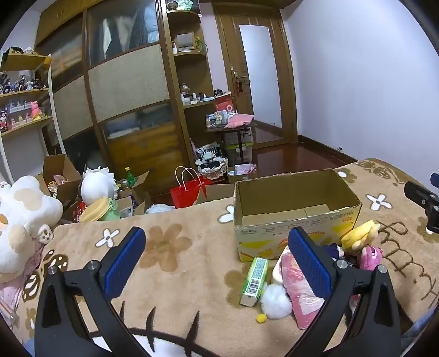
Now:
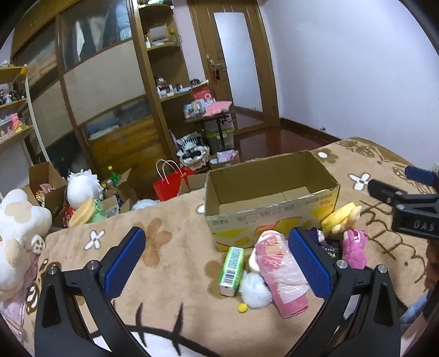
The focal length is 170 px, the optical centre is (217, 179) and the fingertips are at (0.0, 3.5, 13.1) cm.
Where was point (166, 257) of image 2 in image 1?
[184, 263]
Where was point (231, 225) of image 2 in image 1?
[258, 235]
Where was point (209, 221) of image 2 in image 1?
[238, 230]
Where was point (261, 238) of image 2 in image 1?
[287, 250]
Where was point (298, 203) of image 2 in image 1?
[324, 218]
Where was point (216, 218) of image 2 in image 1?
[245, 228]
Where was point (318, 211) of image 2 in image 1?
[339, 227]
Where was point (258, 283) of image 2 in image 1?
[280, 294]
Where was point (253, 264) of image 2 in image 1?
[277, 275]
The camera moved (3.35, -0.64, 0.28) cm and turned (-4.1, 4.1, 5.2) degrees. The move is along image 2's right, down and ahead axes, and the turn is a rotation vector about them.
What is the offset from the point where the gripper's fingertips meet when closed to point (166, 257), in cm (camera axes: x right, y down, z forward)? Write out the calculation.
Same point in image 1: (184, 263)
Lens distortion: too large to triangulate
Depth by eye ≈ 33.3 cm
Right of the camera ≈ -11.2 cm
Down from the camera ≈ 17.0 cm
From the fingertips = (right, down, depth) - fingertips = (-11.2, 17.0, 33.3) - (0.0, 3.5, 13.1) = (-11.2, 13.5, 20.2) cm
Is that point where the fingertips would close? no
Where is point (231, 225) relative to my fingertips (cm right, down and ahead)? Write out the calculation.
Same point in image 1: (258, 235)
Lens distortion: too large to triangulate
Depth by eye ≈ 27.3 cm
Right of the camera = (x - centre x) · depth / focal length = (231 - 217) · 27.3 / 170 = 2.2 cm
Down from the camera = (y - centre y) · depth / focal length = (225 - 179) · 27.3 / 170 = 7.4 cm
From the fingertips = (right, down, depth) - fingertips = (2.2, 7.4, 27.3) - (0.0, 3.5, 13.1) = (2.2, 3.9, 14.2) cm
Is that point where the fingertips would close? no
